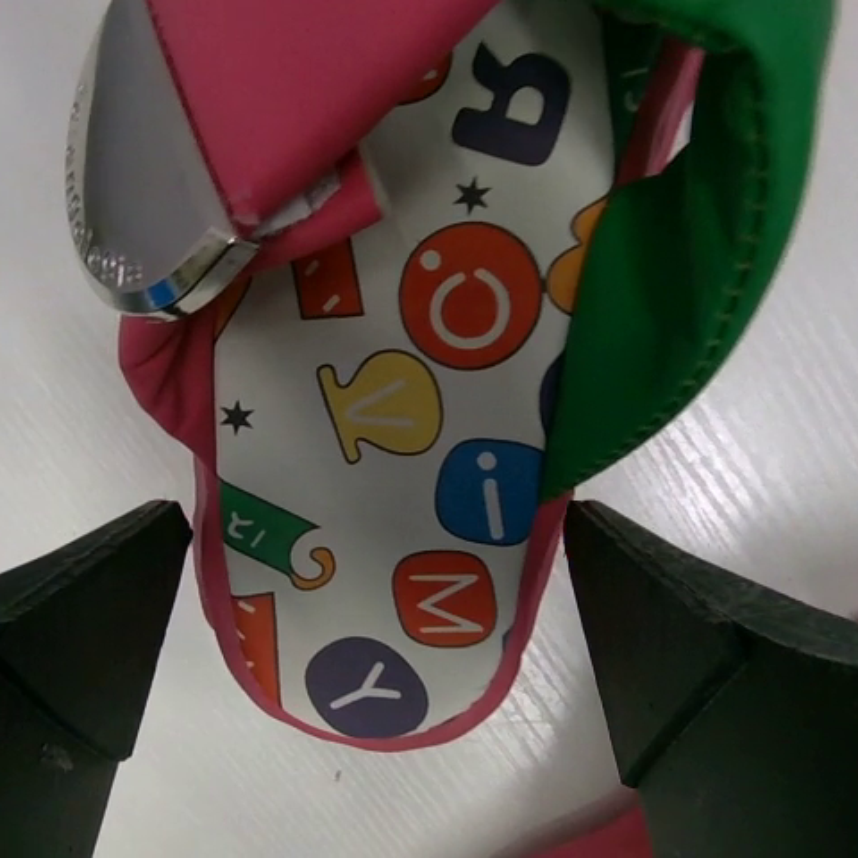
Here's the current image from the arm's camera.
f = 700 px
Input: Please find the distance between the flip-flop at pixel (392, 403) and the gripper's fingertips. I need it in meters.
Output: ~0.029 m.
